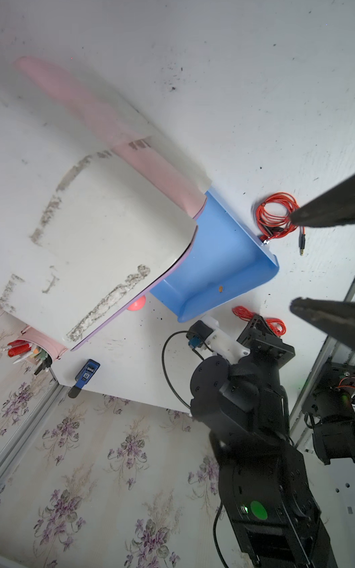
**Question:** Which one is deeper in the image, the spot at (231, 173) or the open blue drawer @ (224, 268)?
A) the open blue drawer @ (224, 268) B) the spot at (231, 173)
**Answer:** A

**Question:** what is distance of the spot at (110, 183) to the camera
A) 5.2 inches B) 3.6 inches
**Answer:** A

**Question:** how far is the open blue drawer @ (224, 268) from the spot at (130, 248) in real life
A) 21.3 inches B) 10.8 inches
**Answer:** B

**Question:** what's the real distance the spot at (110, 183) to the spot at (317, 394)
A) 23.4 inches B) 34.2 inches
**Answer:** A

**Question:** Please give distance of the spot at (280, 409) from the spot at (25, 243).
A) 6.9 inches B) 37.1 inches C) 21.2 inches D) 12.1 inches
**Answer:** D

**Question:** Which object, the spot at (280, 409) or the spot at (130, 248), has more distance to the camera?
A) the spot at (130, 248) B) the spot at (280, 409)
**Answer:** B

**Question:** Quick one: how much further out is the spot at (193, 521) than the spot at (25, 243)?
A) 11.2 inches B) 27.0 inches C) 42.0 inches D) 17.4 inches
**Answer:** D

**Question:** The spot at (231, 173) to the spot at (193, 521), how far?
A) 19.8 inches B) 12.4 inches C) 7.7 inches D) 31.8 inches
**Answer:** D

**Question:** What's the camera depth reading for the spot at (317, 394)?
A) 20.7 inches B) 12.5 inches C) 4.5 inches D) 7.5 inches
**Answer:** A

